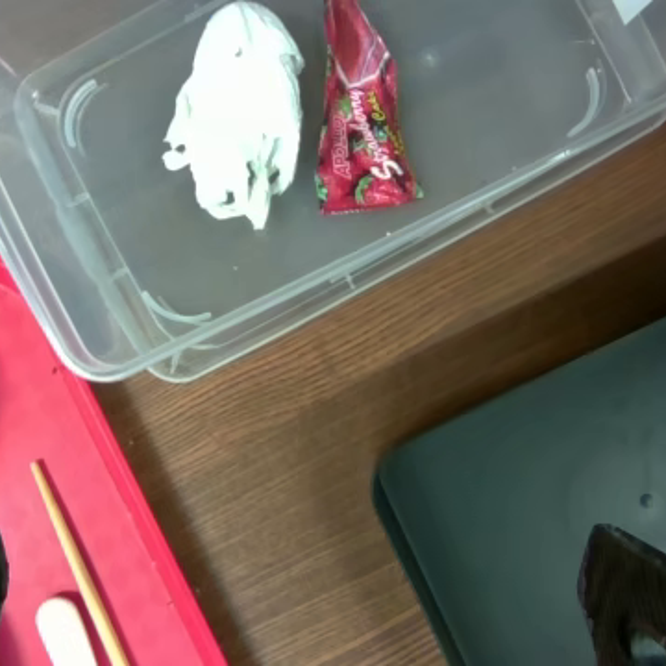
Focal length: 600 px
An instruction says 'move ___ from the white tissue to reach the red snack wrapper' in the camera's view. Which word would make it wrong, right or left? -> left
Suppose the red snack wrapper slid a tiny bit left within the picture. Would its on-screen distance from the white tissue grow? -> no
